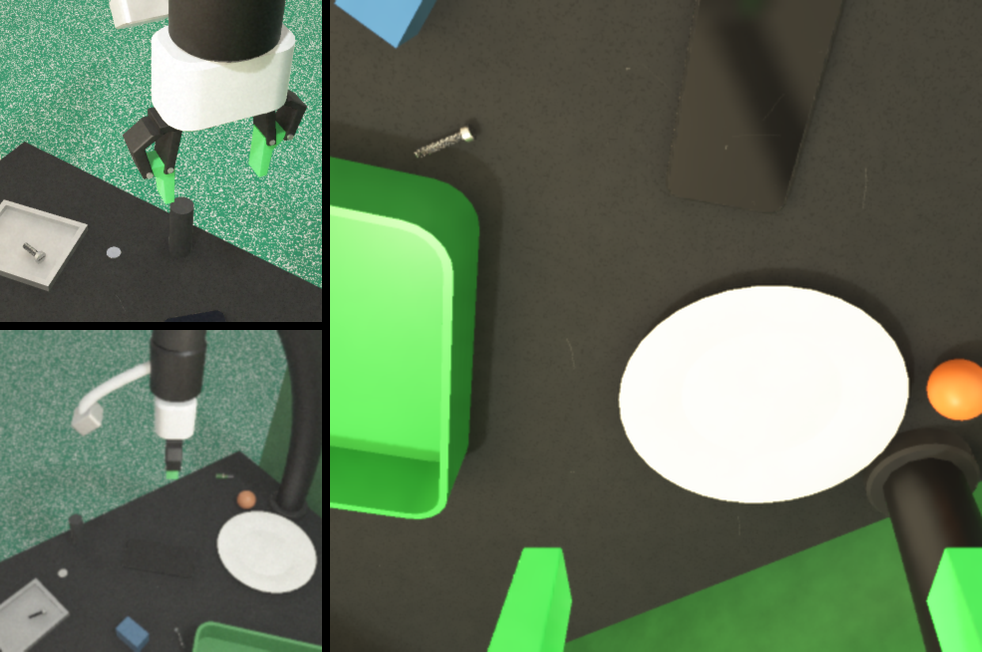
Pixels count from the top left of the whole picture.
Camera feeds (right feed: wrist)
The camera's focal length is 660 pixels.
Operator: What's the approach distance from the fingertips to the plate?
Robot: 0.299 metres
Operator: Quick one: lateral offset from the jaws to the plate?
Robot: right by 0.038 metres
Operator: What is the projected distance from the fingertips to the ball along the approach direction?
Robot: 0.267 metres
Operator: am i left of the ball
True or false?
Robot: true
